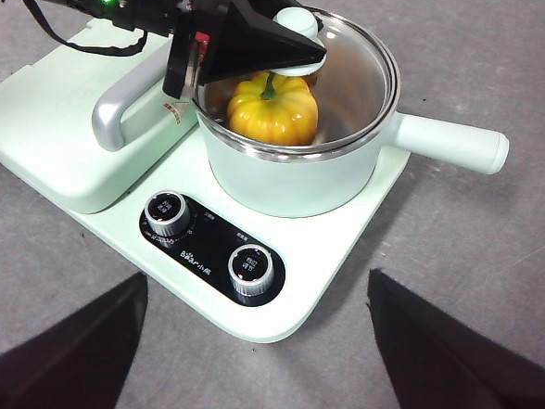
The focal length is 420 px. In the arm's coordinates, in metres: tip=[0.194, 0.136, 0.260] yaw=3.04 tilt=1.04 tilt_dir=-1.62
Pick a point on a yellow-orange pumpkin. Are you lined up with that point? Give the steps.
Yellow-orange pumpkin: pixel (272, 110)
Spot straight below the gripper: below the image
Error right in the image ≈ 0.003 m
Error up in the image ≈ 0.211 m
Image right, in the arm's axes = (cos(yaw), sin(yaw)) = (cos(3.04), sin(3.04)) = (-0.995, 0.101)
Image up, in the arm's axes = (-sin(yaw), cos(yaw)) = (-0.101, -0.995)
Move = error right · image right + error up · image up = 0.003 · (-0.995, 0.101) + 0.211 · (-0.101, -0.995) = (-0.024, -0.210) m
Target = tip + move = (0.194, 0.136) + (-0.024, -0.210) = (0.170, -0.074) m
Length of the move = √((-0.024)² + (-0.210)²) = 0.211 m
Lined up (within 0.02 m)? 0.211 ≥ 0.02, so no
